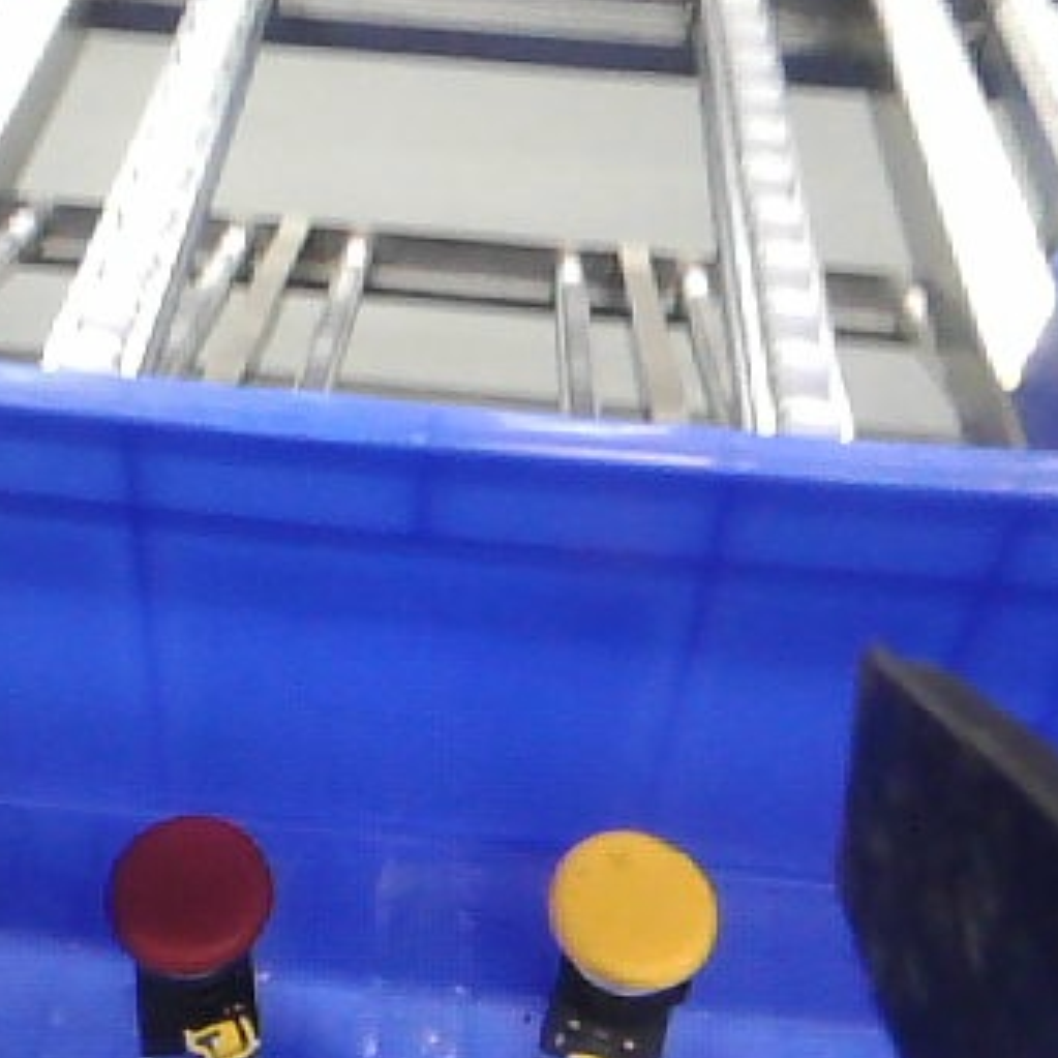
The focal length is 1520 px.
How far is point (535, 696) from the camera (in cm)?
39.8
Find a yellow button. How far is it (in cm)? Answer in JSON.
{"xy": [634, 910], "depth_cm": 35.1}
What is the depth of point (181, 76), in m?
0.81
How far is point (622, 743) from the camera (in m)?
0.41
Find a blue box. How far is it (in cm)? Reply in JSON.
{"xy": [426, 643], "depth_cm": 38.9}
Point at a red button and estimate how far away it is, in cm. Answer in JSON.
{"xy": [190, 879], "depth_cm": 35.7}
